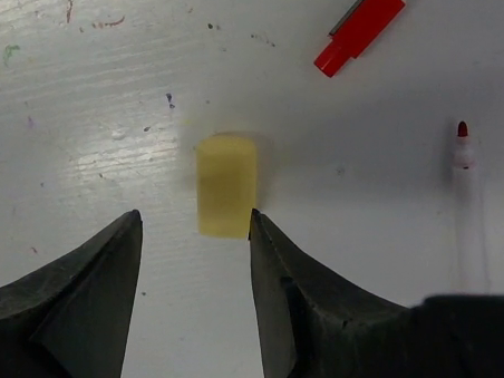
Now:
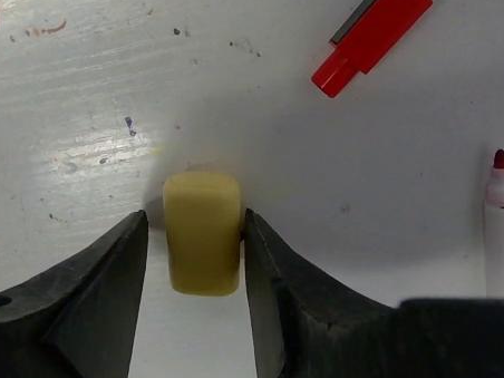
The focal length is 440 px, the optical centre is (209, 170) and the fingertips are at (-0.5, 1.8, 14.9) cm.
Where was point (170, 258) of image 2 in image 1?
[198, 208]
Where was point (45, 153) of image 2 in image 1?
[100, 122]
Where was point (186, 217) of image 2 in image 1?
[211, 176]
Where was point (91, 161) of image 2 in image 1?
[137, 129]
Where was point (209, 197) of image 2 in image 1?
[230, 160]
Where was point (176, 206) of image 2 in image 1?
[203, 167]
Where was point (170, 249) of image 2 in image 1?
[198, 200]
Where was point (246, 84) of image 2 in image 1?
[263, 67]
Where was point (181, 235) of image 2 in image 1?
[207, 191]
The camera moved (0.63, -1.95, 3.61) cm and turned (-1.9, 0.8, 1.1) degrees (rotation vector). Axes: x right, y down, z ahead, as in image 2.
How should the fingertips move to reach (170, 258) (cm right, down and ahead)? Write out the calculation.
In image 1: (198, 208)
Lens distortion: small
Without the rotation = (198, 208) rotated by (1.9, -0.8, -1.1) degrees = (192, 194)
Disparity in y = 194 - 258 = -64 px
Pixels from centre = 194 - 170 = 24 px
Depth = (focal length × move down - pixels from centre × move ahead) / disparity = (440 × (-1.95) - 24 × 3.61) / (-64) = (-858 - 86.64) / (-64) = -944.64 / (-64) = 14.8 cm
Right of the camera = (x - centre x) × depth / focal length = (170 - 209) × 14.8 / 440 = -1.3 cm
Down from the camera = (y - centre y) × depth / focal length = (258 - 170) × 14.8 / 440 = 3.0 cm
From the fingertips = (right, down, depth) - fingertips = (-1.3, 3.0, 14.8) - (-0.5, 1.8, 14.9) = (-0.8, 1.2, -0.1) cm
Between the fingers? yes
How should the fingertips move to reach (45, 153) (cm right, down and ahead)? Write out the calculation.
In image 1: (100, 122)
Lens distortion: small
Without the rotation = (100, 122) rotated by (1.9, -0.8, -1.1) degrees = (92, 109)
Disparity in x = 92 - 45 = 47 px
Pixels from centre = 92 - 209 = -117 px
Depth = (focal length × move right - pixels from centre × move ahead) / disparity = (440 × 0.63 - (-117) × 3.61) / 47 = (277.2 - (-422.37)) / 47 = 699.57 / 47 = 14.9 cm
Right of the camera = (x - centre x) × depth / focal length = (45 - 209) × 14.9 / 440 = -5.6 cm
Down from the camera = (y - centre y) × depth / focal length = (153 - 170) × 14.9 / 440 = -0.6 cm
From the fingertips = (right, down, depth) - fingertips = (-5.6, -0.6, 14.9) - (-0.5, 1.8, 14.9) = (-5.1, -2.4, 0.0) cm
Between the fingers? no
